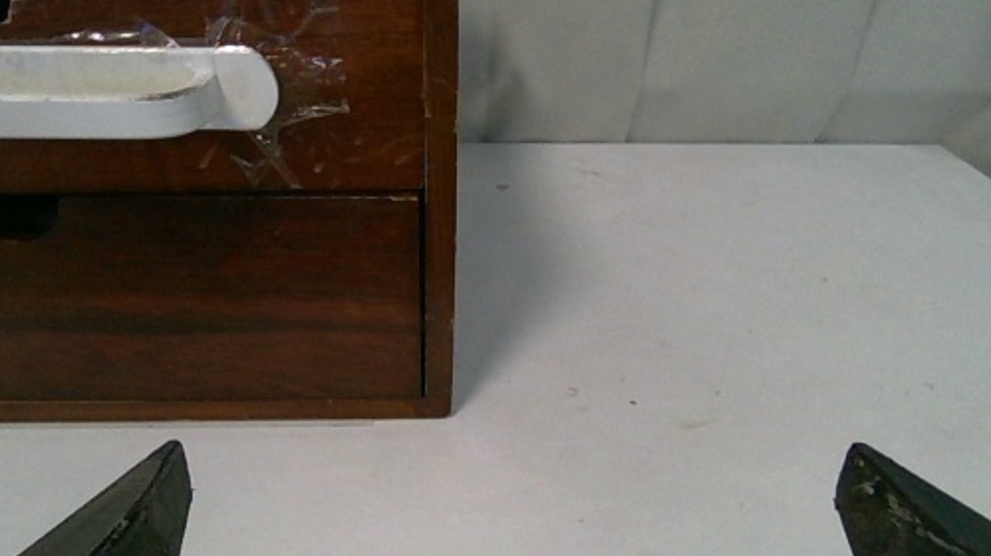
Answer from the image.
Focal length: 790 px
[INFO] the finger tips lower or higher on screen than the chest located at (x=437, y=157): Lower.
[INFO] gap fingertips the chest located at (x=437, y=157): 21.4 centimeters.
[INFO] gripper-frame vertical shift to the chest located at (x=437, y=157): 3.9 centimeters down.
